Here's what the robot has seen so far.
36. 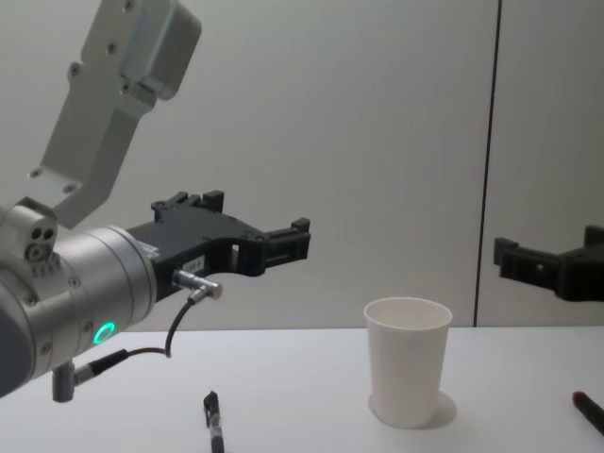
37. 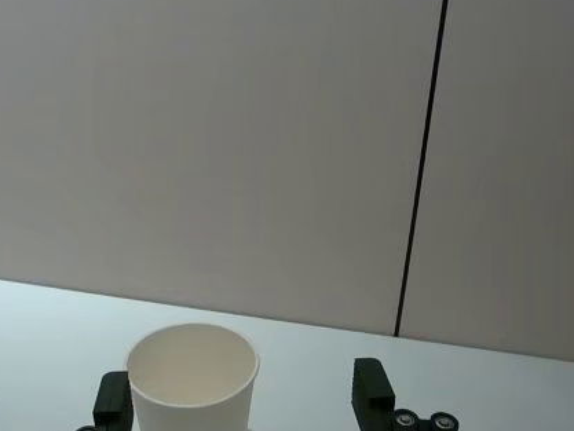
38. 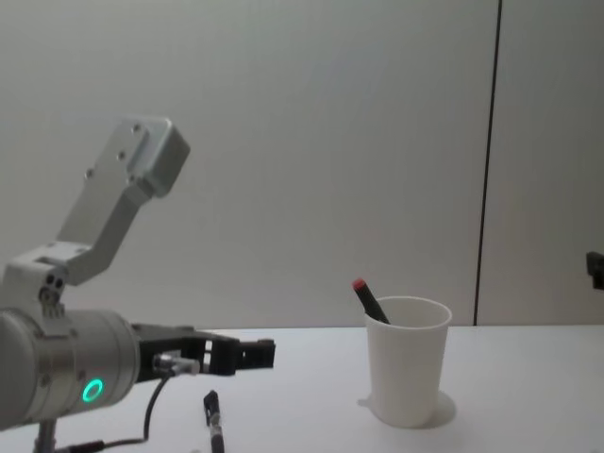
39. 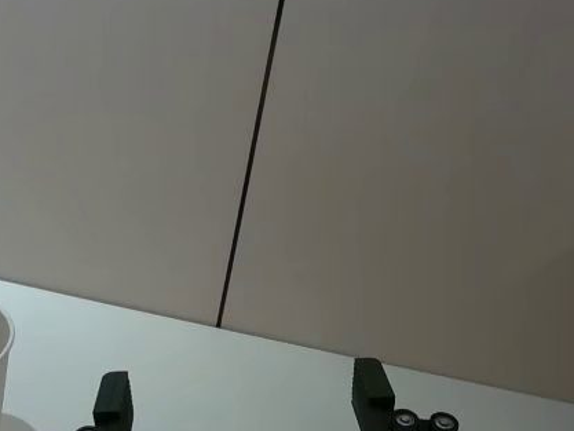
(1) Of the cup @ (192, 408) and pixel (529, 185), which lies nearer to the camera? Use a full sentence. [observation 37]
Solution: When the cup @ (192, 408) and pixel (529, 185) are compared by distance to the camera, the closer is the cup @ (192, 408).
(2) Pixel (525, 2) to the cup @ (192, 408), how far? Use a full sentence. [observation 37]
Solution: The estimated distance from the cup @ (192, 408) to pixel (525, 2) is 14.8 inches.
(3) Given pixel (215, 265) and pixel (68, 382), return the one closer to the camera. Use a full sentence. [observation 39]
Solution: Between pixel (215, 265) and pixel (68, 382), the one closer to the camera is pixel (68, 382).
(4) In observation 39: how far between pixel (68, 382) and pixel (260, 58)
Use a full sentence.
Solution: Going straight from pixel (68, 382) to pixel (260, 58) covers 11.8 inches.
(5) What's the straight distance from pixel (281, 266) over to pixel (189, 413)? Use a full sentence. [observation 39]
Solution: distance from pixel (281, 266) to pixel (189, 413) is roughly 5.9 inches
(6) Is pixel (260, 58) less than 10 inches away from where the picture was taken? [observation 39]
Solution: No.
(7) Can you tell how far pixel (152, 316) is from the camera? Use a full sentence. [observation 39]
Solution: Pixel (152, 316) is at a depth of 20.3 inches.
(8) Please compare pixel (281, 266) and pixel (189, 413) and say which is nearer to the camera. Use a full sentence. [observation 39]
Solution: Measured from the camera, the closer of pixel (281, 266) and pixel (189, 413) is pixel (189, 413).
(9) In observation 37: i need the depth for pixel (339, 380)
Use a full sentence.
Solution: Pixel (339, 380) is at a depth of 19.8 inches.
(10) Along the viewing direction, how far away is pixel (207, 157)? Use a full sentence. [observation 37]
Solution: From the lens, pixel (207, 157) is about 20.8 inches away.
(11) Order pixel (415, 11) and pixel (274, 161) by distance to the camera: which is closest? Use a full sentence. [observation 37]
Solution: Of pixel (274, 161) and pixel (415, 11), the one nearer the lens is pixel (415, 11).
